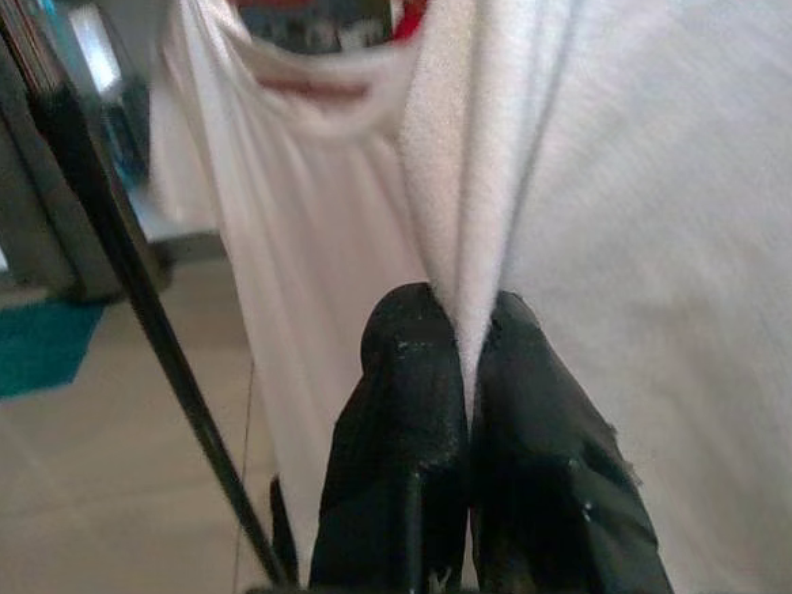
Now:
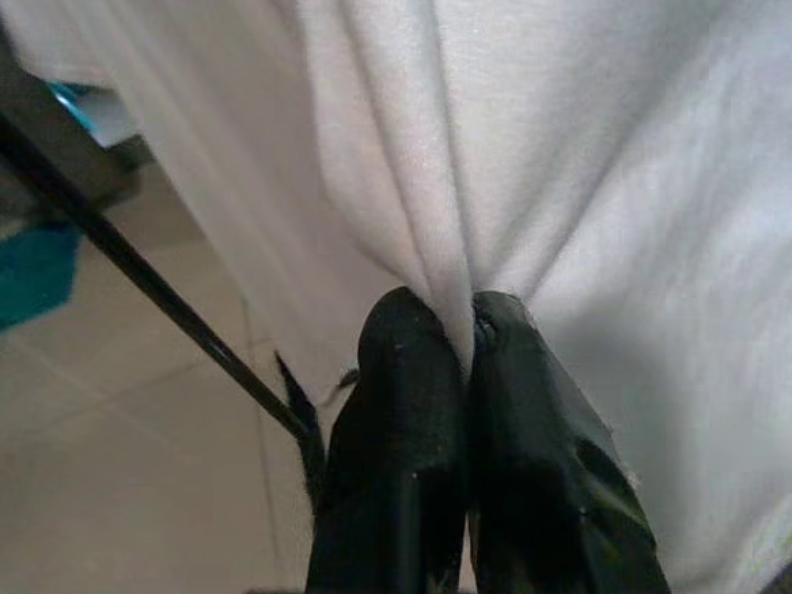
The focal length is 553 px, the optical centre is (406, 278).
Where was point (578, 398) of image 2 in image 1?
on the gripper
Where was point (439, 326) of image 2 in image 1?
on the gripper
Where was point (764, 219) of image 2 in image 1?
out of view
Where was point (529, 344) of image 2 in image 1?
on the gripper
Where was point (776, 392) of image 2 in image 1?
out of view
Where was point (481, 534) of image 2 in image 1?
on the gripper
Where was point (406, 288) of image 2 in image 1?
on the gripper
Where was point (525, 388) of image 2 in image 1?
on the gripper
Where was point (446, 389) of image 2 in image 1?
on the gripper
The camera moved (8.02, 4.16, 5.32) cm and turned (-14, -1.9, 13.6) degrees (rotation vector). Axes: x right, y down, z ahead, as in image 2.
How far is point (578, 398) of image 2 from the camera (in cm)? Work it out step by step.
Match in image 1: it moves with the camera, so can't triangulate
Depth ≈ 6.8 cm
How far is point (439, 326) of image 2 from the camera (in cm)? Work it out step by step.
Match in image 1: it moves with the camera, so can't triangulate
Depth ≈ 7.5 cm
